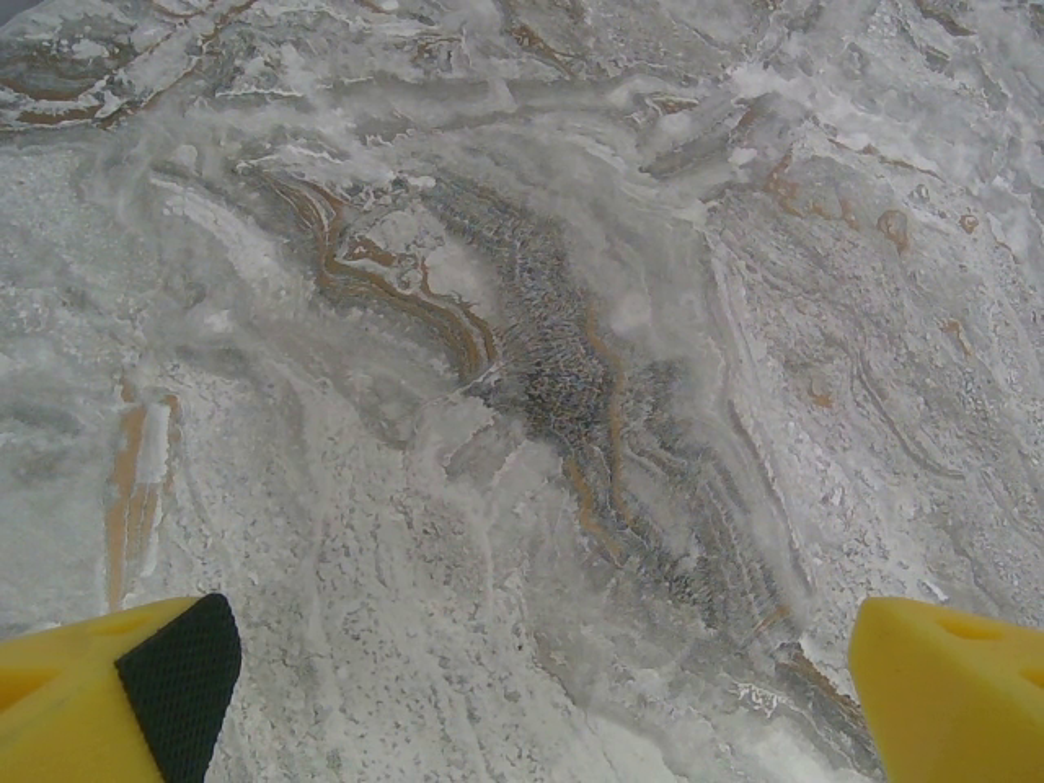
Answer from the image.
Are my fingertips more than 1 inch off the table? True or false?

True.

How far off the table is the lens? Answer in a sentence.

The camera is at 6.7 inches.

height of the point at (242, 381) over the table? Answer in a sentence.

Its height is 0.0 inches.

